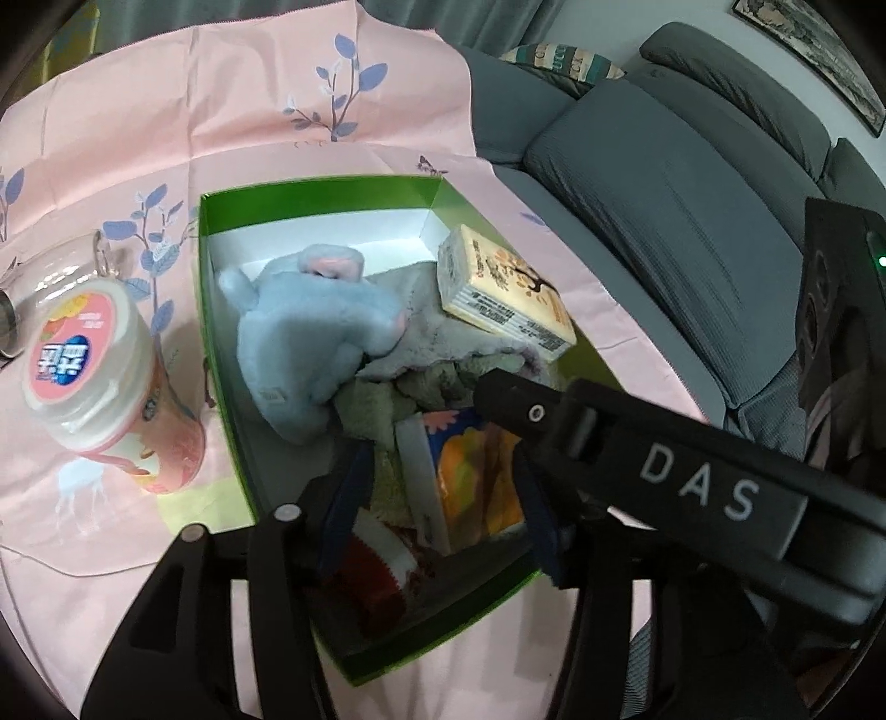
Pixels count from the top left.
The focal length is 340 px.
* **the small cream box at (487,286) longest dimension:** 8.1 centimetres
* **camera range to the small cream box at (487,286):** 14.2 centimetres
